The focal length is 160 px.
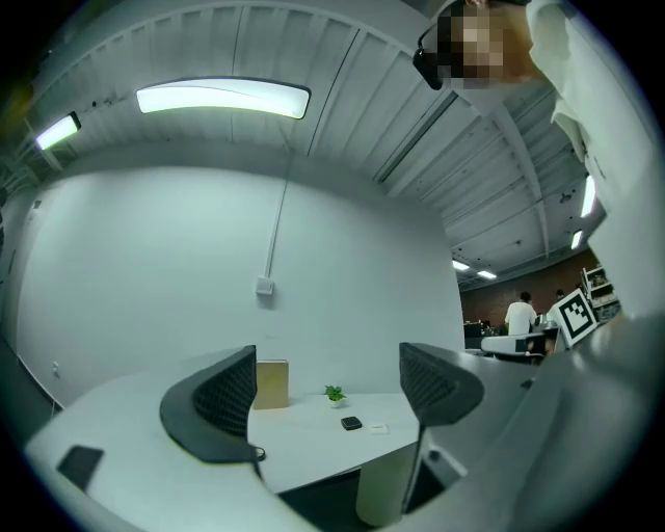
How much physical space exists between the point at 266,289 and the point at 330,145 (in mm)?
1321

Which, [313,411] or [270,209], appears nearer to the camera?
[313,411]

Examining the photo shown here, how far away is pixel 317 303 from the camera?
35.36 inches

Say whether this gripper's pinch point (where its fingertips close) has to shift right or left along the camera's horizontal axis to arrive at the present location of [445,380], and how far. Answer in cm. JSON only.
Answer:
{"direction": "right", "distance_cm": 3.6}

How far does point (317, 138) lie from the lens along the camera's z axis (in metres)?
1.12

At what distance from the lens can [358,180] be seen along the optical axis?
140.6 centimetres

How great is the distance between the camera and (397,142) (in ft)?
3.63

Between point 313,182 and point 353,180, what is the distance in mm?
431

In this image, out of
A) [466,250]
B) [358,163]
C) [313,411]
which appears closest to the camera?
[313,411]

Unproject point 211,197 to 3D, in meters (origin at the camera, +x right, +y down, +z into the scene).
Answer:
(-0.808, -0.470, 0.850)

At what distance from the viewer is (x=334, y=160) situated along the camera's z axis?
134.2 cm

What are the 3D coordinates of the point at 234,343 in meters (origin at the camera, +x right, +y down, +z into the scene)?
(-0.494, 0.386, 0.675)

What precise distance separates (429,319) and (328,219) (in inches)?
46.31

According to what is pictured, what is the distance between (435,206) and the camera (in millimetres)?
1779

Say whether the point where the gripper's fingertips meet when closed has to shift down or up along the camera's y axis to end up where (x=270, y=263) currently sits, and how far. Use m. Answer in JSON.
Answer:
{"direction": "up", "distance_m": 0.078}

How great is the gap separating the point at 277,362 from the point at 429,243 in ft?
5.58

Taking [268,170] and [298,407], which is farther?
[268,170]

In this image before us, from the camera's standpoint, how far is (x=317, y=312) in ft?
2.90

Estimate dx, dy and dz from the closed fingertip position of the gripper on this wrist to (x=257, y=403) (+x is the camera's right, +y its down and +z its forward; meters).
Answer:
(-0.328, 0.533, 0.398)

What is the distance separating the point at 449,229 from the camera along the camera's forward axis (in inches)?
85.02

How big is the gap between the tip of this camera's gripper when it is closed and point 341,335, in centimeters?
85.4

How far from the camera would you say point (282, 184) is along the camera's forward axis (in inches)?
42.36

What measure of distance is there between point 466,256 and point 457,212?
1899 millimetres

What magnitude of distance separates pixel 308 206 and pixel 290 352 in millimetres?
963

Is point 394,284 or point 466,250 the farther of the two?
point 466,250

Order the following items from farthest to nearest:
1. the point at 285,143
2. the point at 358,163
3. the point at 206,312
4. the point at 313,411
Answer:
the point at 358,163
the point at 285,143
the point at 206,312
the point at 313,411

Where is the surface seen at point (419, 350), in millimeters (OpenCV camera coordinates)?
(46, 44, 70)
